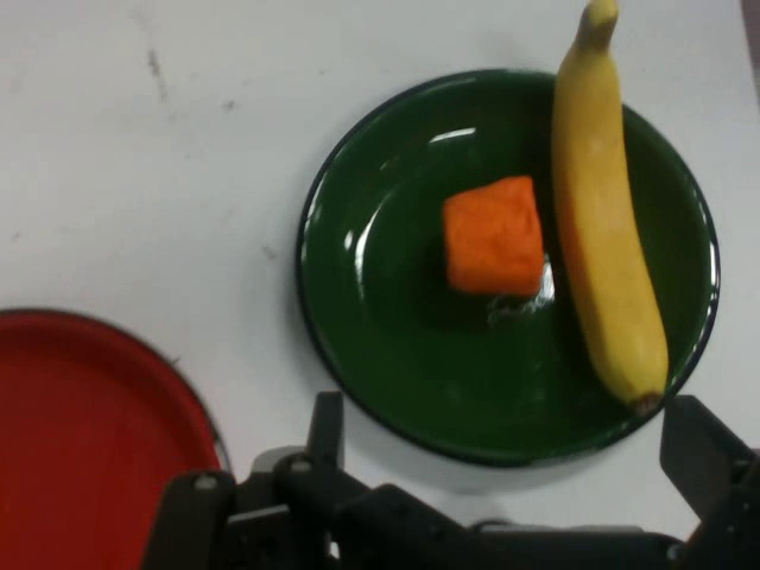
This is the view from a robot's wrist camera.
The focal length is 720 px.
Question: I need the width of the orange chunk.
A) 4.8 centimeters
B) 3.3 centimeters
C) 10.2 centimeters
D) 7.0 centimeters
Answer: A) 4.8 centimeters

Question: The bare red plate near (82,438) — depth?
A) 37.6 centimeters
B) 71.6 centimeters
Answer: A) 37.6 centimeters

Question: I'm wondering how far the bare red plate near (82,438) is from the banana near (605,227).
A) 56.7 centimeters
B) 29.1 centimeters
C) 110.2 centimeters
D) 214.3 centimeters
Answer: B) 29.1 centimeters

